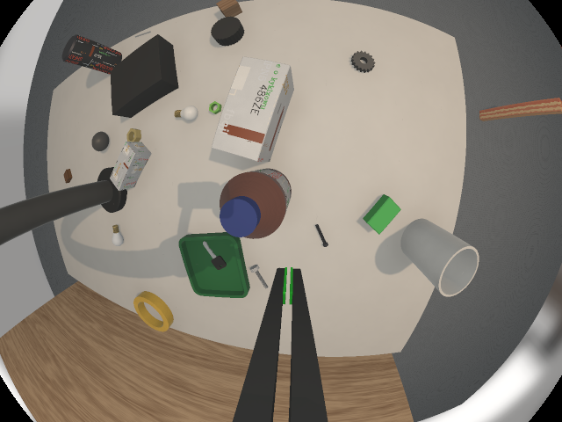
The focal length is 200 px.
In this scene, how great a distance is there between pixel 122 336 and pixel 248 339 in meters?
0.370

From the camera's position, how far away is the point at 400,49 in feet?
0.661

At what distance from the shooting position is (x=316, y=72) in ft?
0.757

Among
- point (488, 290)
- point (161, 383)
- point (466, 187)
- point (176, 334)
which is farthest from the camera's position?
point (488, 290)

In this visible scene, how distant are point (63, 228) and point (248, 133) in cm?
70.0

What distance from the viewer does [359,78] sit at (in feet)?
0.740

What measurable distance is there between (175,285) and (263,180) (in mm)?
308

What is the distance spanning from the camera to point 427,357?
1194mm

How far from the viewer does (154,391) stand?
24.2 centimetres

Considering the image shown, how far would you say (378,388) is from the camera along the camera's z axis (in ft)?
0.956

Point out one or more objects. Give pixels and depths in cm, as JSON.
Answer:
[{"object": "bolt", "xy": [321, 236], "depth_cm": 28.0}, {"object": "mug", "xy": [437, 254], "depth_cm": 18.0}, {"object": "block", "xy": [382, 214], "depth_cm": 24.4}, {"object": "bottle", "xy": [247, 210], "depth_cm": 14.7}, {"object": "box", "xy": [255, 109], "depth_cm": 18.1}, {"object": "tray", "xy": [207, 272], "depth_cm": 32.0}]

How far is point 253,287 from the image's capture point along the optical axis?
1.052ft

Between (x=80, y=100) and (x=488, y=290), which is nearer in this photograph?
(x=80, y=100)

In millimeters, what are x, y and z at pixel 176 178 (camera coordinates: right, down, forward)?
(-165, -51, 289)

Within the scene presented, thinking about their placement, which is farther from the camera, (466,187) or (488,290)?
(488,290)

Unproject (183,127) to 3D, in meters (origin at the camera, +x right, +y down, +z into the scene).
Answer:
(-0.151, -0.129, 0.268)

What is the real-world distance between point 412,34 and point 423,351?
2105mm

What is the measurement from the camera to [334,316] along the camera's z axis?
0.320 metres
